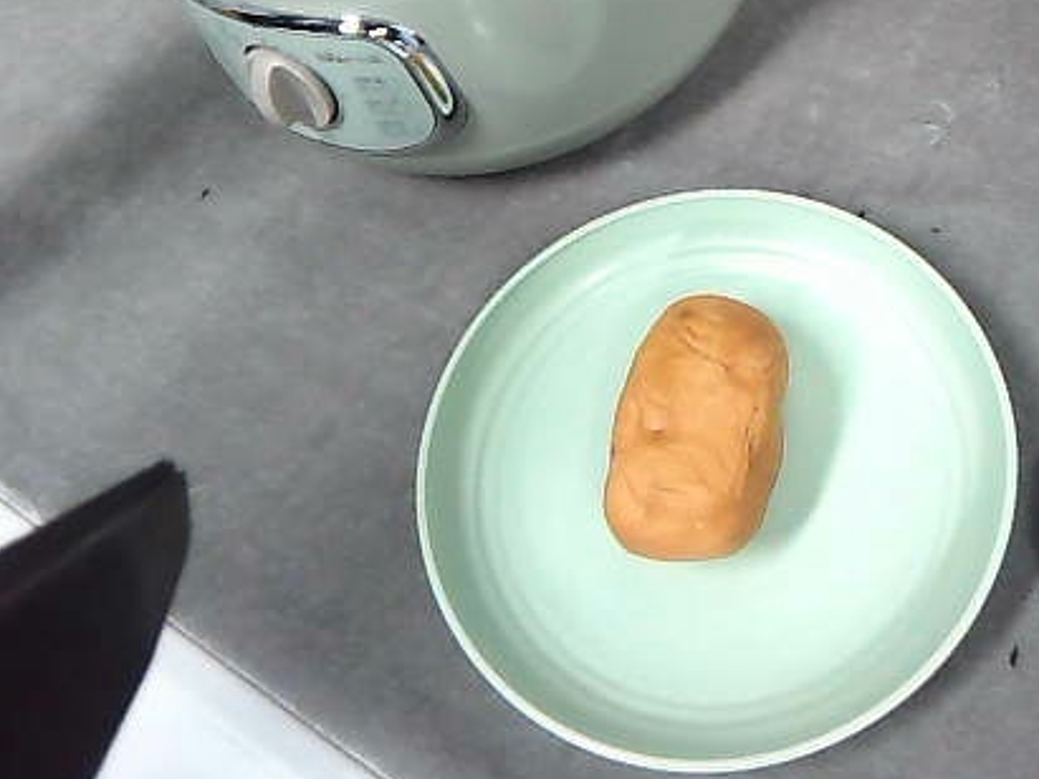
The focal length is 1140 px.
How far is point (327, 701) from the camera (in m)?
0.388
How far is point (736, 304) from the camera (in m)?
0.381
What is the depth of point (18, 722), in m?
0.085
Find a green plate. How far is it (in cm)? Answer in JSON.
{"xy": [741, 661], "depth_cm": 35.7}
